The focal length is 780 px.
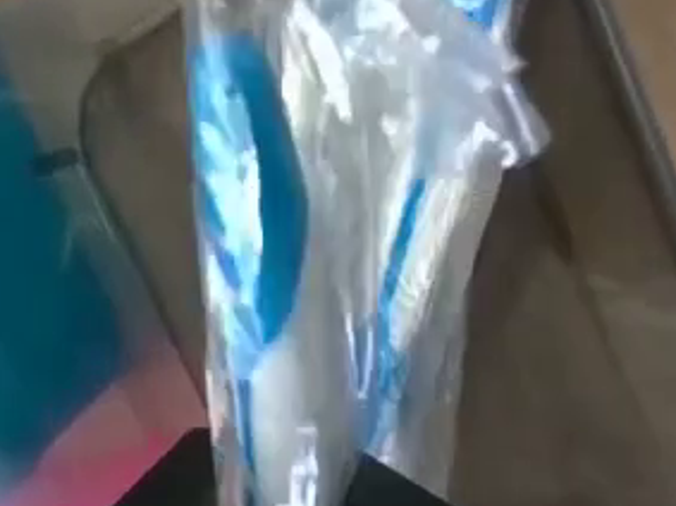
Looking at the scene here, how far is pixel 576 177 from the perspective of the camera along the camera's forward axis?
6.25 inches

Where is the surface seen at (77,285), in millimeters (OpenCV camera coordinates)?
(-66, 8, 190)

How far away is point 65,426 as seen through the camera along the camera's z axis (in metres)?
0.171

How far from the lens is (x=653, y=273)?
0.159 metres

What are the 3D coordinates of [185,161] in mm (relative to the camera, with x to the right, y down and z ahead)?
(-37, -22, 187)

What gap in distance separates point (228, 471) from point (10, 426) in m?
0.092

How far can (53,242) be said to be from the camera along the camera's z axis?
0.187m

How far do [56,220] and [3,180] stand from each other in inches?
0.71

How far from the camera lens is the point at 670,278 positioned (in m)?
0.158

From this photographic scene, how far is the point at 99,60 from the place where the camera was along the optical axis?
191 mm

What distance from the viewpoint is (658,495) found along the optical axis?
0.558 feet

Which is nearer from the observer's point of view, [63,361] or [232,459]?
[232,459]

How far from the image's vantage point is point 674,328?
16.0cm

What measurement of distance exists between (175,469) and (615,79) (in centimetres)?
10.8

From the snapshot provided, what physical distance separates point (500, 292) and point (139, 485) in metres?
0.104

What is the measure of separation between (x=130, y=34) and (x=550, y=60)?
95 mm

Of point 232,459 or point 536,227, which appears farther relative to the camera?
point 536,227

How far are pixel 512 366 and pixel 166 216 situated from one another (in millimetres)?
90

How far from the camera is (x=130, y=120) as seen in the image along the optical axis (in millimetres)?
191

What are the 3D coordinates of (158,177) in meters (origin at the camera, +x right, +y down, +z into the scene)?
(-0.045, -0.019, 0.193)
